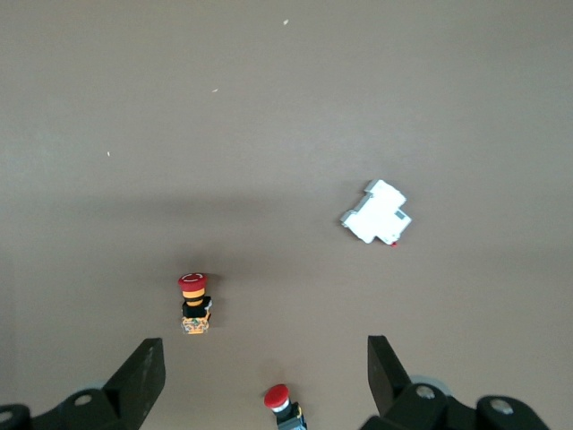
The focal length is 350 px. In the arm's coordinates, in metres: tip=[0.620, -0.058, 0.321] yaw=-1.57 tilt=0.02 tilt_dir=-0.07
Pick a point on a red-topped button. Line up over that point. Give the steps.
Red-topped button: pixel (275, 398)
Where the gripper would land: (278, 236)
Gap right in the image ≈ -0.007 m
Gap up in the image ≈ -0.229 m
Image right, in the arm's axes = (cos(yaw), sin(yaw)) = (cos(-1.57), sin(-1.57)) = (0.001, -1.000)
Image up, in the arm's axes = (-sin(yaw), cos(yaw)) = (1.000, 0.001)
Move = gap right × image right + gap up × image up = -0.007 × (0.001, -1.000) + (-0.229) × (1.000, 0.001) = (-0.229, 0.007) m
New position = tip + move = (0.620, -0.058) + (-0.229, 0.007) = (0.391, -0.051) m
Length of the move = √((-0.229)² + 0.007²) = 0.229 m
Lined up to begin with (within 0.02 m)? 0.229 ≥ 0.02, so no
